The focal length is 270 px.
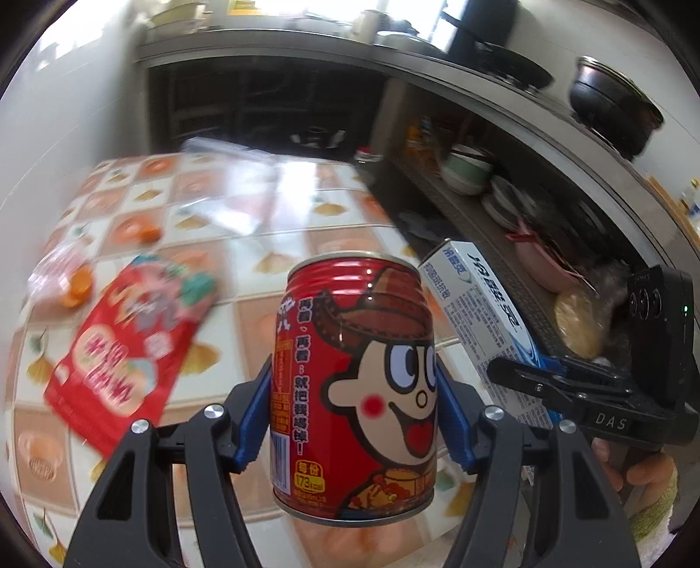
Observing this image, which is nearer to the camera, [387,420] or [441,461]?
[387,420]

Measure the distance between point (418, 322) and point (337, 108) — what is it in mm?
1487

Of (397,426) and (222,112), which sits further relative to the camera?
(222,112)

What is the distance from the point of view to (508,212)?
2.349 ft

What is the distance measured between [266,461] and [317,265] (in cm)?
16.5

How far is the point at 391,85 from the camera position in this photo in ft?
2.661

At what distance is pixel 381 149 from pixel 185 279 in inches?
38.89

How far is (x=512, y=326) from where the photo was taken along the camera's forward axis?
6.18 inches

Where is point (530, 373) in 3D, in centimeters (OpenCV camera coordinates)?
(10.9, 4.8, 13.1)

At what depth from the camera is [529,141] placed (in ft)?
1.448

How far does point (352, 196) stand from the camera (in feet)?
1.391

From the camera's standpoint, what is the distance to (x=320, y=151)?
3.547ft

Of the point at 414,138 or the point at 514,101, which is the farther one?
the point at 414,138

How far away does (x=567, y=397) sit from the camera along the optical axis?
100 millimetres

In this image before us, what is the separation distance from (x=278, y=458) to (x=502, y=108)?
0.715 m

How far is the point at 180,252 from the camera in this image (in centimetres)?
27.3

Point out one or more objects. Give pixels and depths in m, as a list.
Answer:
- red can [355,385]: 0.074 m

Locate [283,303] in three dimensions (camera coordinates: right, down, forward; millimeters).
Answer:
(-25, 4, 97)
